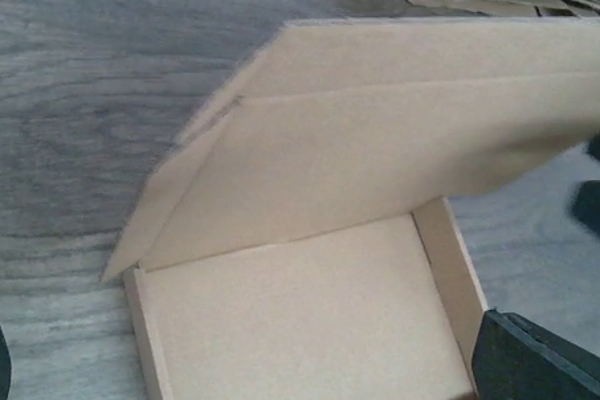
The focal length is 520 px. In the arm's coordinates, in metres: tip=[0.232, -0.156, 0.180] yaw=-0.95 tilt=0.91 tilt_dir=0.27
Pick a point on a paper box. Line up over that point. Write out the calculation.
Paper box: pixel (307, 303)
Where the gripper would land: (92, 364)
Error right in the picture ≈ 0.118 m
Error up in the picture ≈ 0.032 m
Picture right, in the arm's axes = (cos(yaw), sin(yaw)) = (cos(-0.95), sin(-0.95)) = (0.582, -0.813)
Picture up, in the arm's axes = (-sin(yaw), cos(yaw)) = (0.813, 0.582)
Move = error right * picture right + error up * picture up = 0.118 * (0.582, -0.813) + 0.032 * (0.813, 0.582) = (0.095, -0.077) m
Goal = tip + move = (0.232, -0.156) + (0.095, -0.077) = (0.327, -0.233) m
Distance to move = sqrt(0.095^2 + (-0.077)^2) = 0.122 m
Lined up before the move (within 0.02 m)? 0.122 >= 0.02, so no
